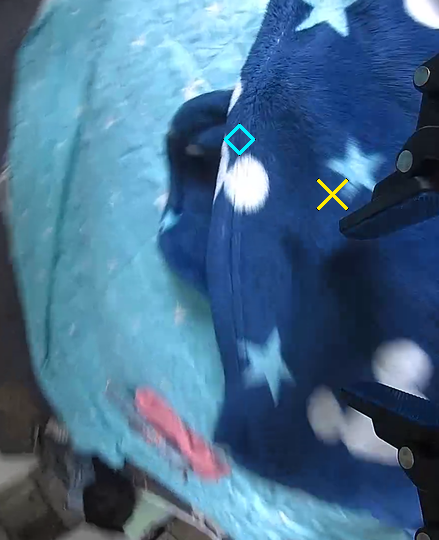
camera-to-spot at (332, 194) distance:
0.14 metres
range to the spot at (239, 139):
0.17 metres
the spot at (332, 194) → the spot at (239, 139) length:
0.07 metres
